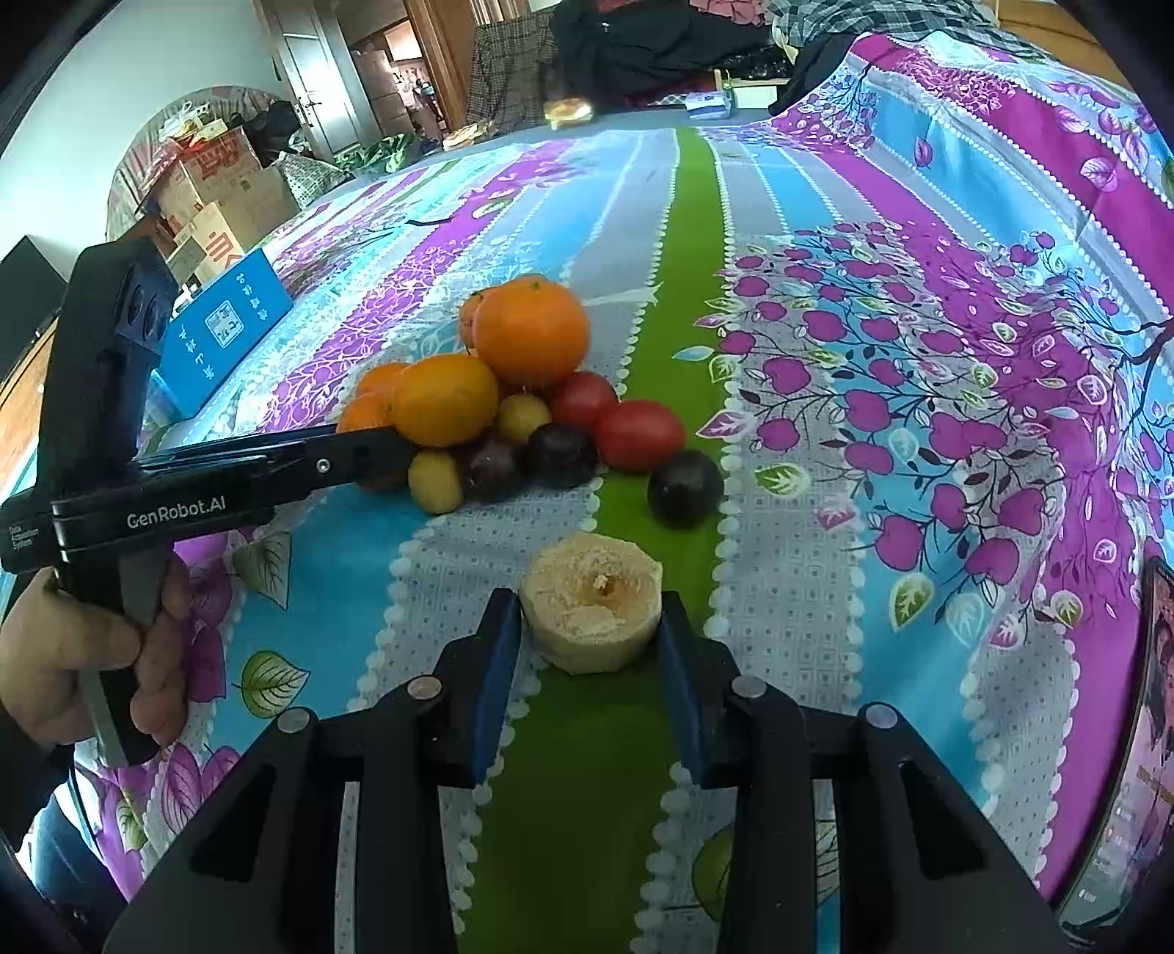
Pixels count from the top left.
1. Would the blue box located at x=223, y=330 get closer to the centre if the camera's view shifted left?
Yes
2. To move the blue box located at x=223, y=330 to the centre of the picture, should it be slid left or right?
Right
